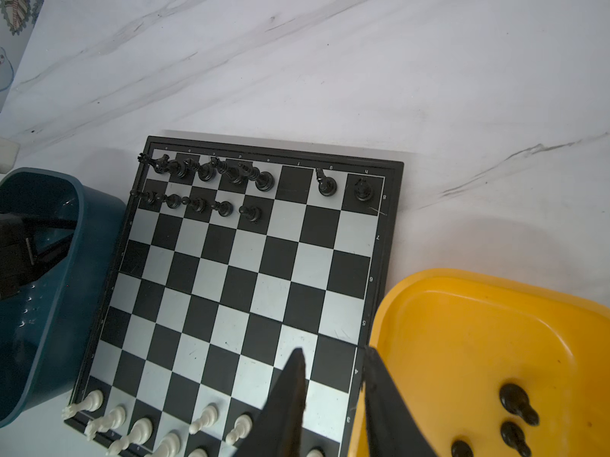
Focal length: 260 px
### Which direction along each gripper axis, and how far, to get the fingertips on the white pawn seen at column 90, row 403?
left 24.9 centimetres / down 19.8 centimetres / forward 9.7 centimetres

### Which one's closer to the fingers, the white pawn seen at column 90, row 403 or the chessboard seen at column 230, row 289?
the chessboard

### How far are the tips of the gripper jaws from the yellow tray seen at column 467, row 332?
approx. 17.2 centimetres

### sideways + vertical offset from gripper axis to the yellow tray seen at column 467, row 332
right 11.6 centimetres / down 9.1 centimetres

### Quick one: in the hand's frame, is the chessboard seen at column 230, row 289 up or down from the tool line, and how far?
down 9.1 centimetres

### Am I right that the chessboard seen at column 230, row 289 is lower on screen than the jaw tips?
no

